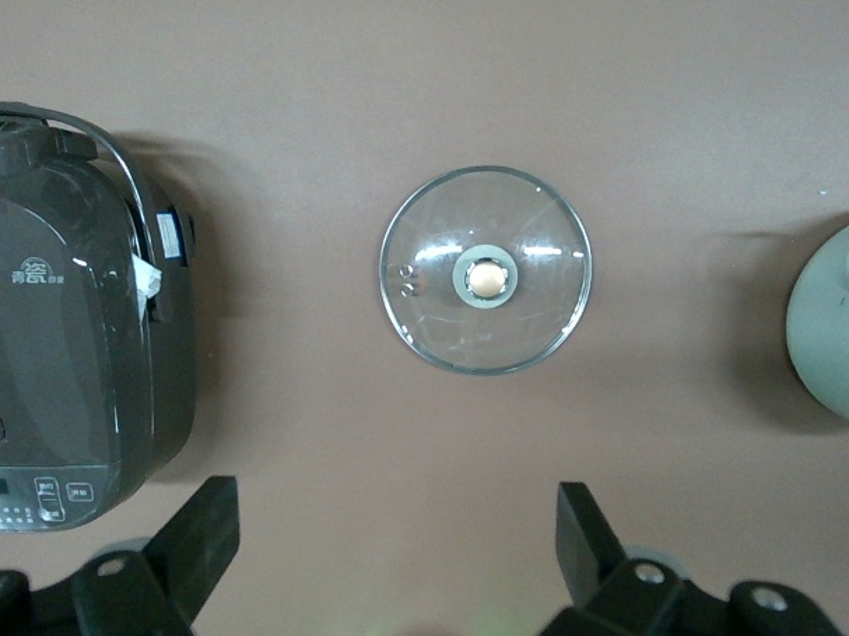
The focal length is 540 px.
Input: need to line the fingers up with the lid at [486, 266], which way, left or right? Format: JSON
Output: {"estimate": "right"}
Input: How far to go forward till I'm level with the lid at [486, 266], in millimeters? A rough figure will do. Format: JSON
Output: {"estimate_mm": 411}
